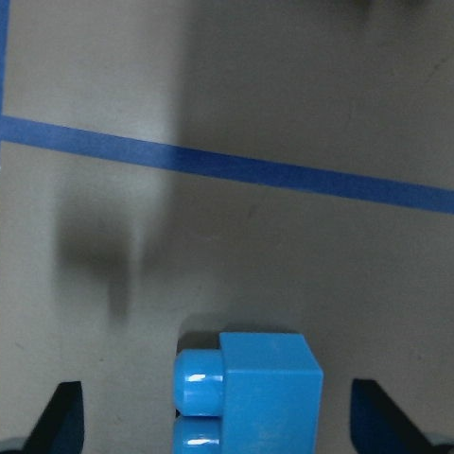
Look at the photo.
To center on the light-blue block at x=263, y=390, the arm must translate right.
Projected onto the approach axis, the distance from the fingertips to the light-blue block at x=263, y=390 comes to 0.013 m.
